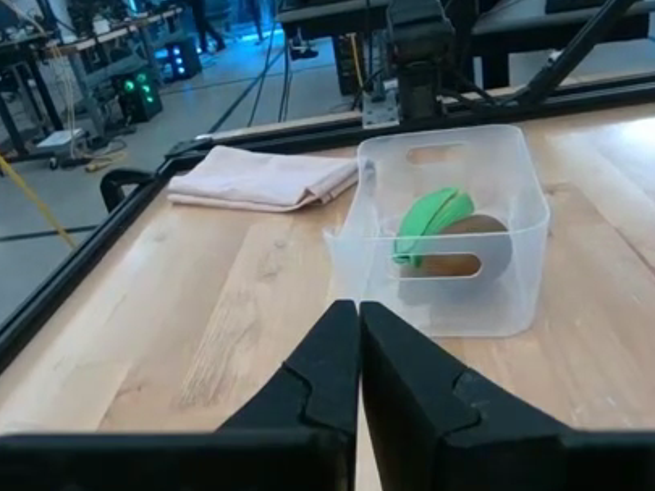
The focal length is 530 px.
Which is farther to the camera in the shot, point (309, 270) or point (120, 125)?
point (120, 125)

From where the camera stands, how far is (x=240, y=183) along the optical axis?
0.64m

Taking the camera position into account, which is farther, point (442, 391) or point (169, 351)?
point (169, 351)

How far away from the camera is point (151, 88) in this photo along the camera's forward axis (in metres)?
4.39

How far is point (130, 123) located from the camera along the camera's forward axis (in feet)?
14.49

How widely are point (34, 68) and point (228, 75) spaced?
164.6 centimetres

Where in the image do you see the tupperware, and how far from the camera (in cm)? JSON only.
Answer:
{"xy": [439, 249], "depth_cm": 31.5}

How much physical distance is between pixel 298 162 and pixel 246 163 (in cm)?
7.5

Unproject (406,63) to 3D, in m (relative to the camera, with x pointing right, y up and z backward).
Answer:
(0.103, 0.237, -0.681)

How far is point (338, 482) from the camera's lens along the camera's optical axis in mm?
39

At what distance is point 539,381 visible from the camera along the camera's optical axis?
307 millimetres

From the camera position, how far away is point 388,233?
0.49 metres

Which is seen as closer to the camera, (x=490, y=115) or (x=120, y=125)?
(x=490, y=115)

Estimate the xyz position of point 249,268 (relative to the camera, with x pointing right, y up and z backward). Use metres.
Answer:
(-0.072, -0.022, -0.482)

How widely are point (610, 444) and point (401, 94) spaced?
71.3cm

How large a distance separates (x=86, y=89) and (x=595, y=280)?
4426 millimetres

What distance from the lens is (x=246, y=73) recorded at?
4.69 metres

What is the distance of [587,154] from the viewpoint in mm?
570
